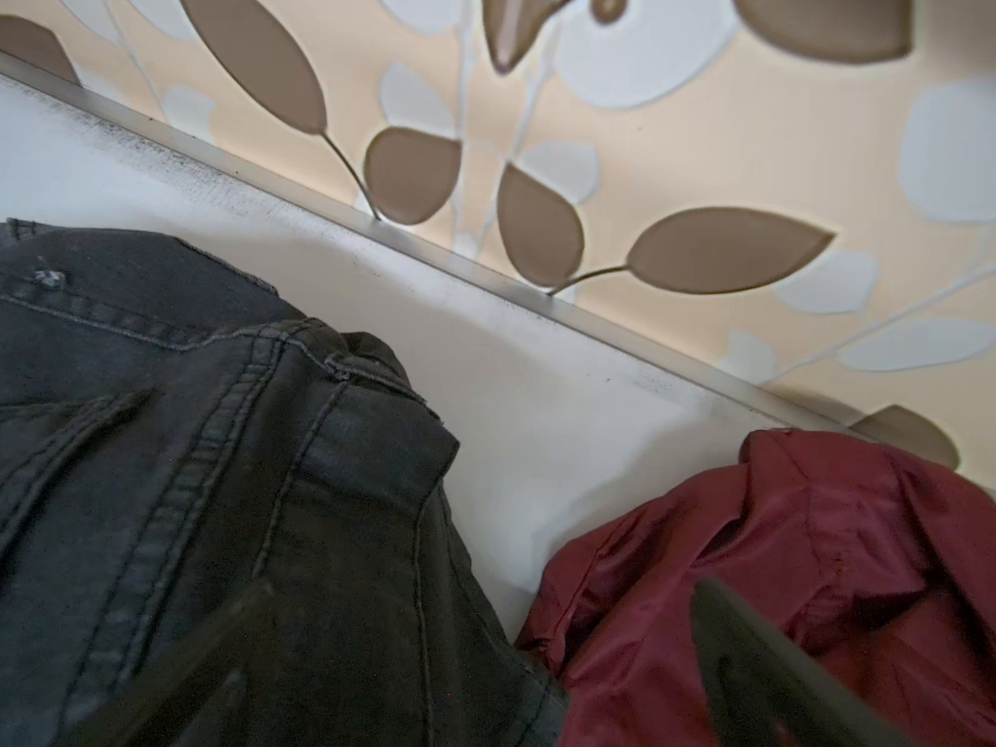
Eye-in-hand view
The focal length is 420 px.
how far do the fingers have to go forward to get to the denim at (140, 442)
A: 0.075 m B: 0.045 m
B
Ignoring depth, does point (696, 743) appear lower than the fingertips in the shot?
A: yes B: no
A
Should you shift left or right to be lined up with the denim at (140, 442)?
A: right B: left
B
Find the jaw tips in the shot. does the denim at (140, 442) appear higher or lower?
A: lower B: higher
B
